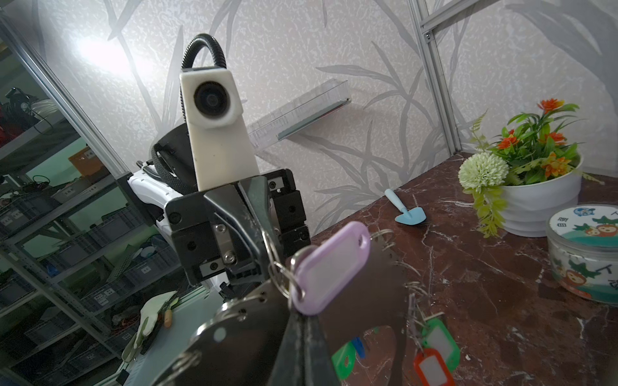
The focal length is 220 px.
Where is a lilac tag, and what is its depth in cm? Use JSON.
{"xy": [340, 268], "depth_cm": 9.1}
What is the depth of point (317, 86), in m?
0.70
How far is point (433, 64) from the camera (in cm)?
69.3
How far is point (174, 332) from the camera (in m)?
0.69
